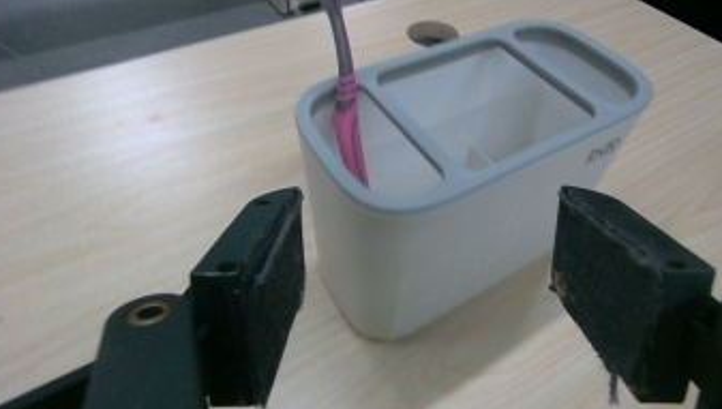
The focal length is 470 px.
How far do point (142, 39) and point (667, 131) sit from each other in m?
1.570

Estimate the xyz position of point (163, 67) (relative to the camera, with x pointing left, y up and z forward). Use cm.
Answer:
(16.0, 11.2, 38.7)

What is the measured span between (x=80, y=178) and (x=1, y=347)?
110 millimetres

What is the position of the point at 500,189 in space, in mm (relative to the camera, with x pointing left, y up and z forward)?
(-52, 6, 171)

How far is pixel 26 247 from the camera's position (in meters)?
0.273

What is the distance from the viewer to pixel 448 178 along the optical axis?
160 millimetres

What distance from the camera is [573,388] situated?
0.225 metres

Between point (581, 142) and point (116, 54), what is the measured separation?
159.1 centimetres

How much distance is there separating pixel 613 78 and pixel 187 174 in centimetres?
25.6

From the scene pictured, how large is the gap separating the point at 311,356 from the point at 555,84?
6.85 inches

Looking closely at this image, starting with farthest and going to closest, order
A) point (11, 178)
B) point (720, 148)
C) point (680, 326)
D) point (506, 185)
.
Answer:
point (720, 148) > point (11, 178) > point (506, 185) > point (680, 326)

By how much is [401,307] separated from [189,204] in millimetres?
157

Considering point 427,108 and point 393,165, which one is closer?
point 393,165

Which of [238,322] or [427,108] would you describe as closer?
[238,322]

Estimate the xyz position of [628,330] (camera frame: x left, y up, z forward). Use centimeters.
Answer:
(-4.4, -2.1, 7.4)

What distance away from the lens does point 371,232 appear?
166mm

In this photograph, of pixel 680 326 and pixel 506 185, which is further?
pixel 506 185

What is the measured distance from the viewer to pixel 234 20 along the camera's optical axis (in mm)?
1618

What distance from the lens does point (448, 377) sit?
0.228m

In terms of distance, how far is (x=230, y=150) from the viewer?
0.326 metres

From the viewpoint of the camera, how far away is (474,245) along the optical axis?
0.198 m

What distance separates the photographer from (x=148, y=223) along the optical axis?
285mm

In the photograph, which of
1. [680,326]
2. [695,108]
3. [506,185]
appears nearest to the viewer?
[680,326]
